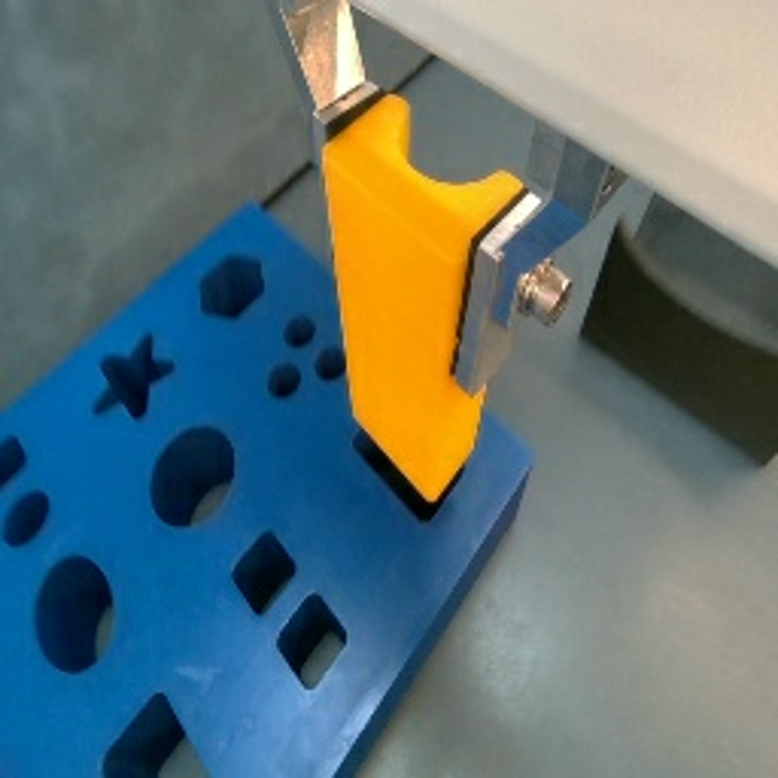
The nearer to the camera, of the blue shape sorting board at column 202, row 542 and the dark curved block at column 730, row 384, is the blue shape sorting board.
